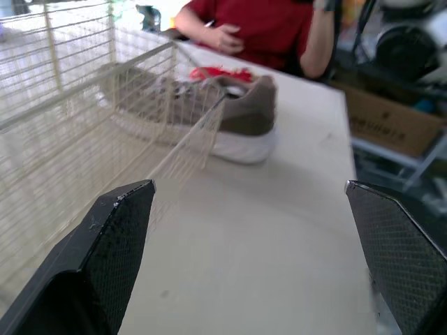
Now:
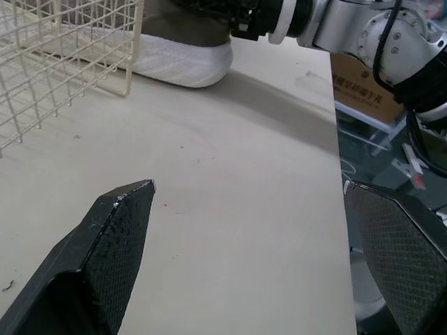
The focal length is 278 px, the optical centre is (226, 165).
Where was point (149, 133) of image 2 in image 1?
[226, 200]
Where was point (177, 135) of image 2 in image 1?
[244, 199]
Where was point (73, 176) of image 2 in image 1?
[188, 233]
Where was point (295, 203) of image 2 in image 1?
[331, 245]
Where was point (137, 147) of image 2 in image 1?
[221, 210]
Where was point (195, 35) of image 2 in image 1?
[251, 130]
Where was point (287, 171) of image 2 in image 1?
[323, 221]
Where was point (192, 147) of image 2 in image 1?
[255, 208]
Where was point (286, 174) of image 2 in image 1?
[322, 224]
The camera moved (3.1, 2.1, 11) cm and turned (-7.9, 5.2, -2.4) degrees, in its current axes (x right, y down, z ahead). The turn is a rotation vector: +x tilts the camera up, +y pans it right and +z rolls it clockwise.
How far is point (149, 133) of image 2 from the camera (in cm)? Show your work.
In image 1: (226, 200)
Lens distortion: small
With the camera's turn undone = (226, 200) rotated by (7.9, -5.2, 2.4) degrees = (200, 161)
Shift in x = 200 - 149 = 51 px
Pixels from centre = 200 - 226 = -26 px
Depth = (focal length · move right - pixels from centre · move ahead) / shift = (278 · 3.1 - (-26) · 11) / 51 = (861.8 - (-286)) / 51 = 1147.8 / 51 = 22.5 cm
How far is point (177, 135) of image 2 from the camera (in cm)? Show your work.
In image 1: (244, 199)
Lens distortion: small
With the camera's turn undone = (244, 199) rotated by (7.9, -5.2, 2.4) degrees = (218, 161)
Shift in x = 218 - 177 = 41 px
Pixels from centre = 218 - 226 = -8 px
Depth = (focal length · move right - pixels from centre · move ahead) / shift = (278 · 3.1 - (-8) · 11) / 41 = (861.8 - (-88)) / 41 = 949.8 / 41 = 23.2 cm
